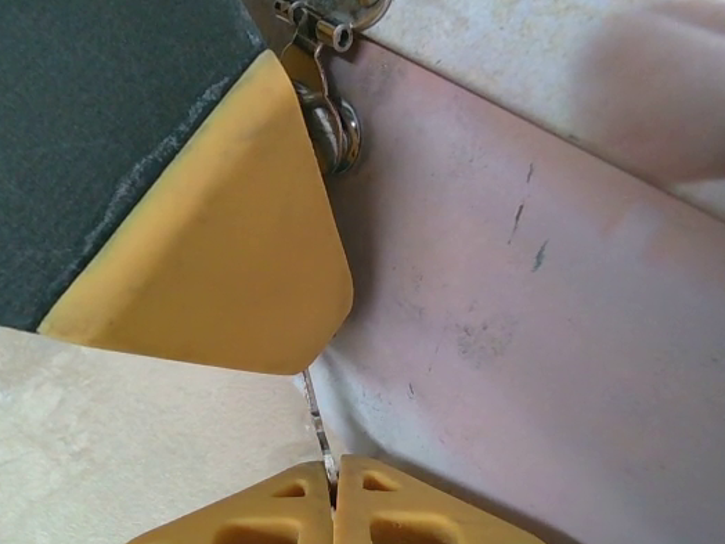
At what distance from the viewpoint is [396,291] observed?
0.292ft

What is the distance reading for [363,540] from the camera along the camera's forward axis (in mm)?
65

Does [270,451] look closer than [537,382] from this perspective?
No

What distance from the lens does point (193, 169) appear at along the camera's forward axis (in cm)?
6.1

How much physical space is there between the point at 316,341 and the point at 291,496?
2.4 cm

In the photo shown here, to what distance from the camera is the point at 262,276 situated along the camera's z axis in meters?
0.074

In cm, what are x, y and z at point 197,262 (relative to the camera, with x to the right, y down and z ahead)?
(-2.0, -0.1, 6.5)

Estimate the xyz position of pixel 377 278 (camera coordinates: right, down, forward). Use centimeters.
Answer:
(0.2, 0.1, 9.3)

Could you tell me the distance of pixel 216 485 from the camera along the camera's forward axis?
0.121m

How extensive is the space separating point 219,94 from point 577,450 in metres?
0.063

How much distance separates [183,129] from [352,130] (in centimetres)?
4.0

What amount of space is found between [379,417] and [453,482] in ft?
0.058

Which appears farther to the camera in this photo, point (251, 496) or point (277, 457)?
point (277, 457)

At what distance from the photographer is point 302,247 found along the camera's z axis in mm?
78

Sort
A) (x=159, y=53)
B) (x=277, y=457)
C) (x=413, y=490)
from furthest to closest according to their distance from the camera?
(x=277, y=457) > (x=413, y=490) > (x=159, y=53)

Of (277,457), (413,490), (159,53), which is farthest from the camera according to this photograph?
(277,457)

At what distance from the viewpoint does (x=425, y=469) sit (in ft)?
0.289

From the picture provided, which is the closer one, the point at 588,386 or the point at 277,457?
the point at 588,386

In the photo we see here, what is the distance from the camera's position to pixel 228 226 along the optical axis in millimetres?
67

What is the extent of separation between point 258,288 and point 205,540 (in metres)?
0.033

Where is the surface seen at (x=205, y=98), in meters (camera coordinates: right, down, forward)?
(-0.018, -0.019, 0.061)

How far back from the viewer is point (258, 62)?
6.4 centimetres

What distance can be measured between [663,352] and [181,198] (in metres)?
0.058
